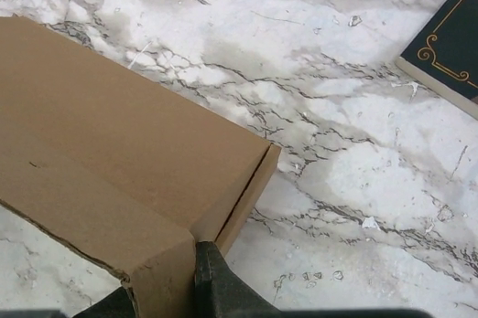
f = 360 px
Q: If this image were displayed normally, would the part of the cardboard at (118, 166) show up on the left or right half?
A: Left.
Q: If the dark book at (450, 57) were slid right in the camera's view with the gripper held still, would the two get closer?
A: No.
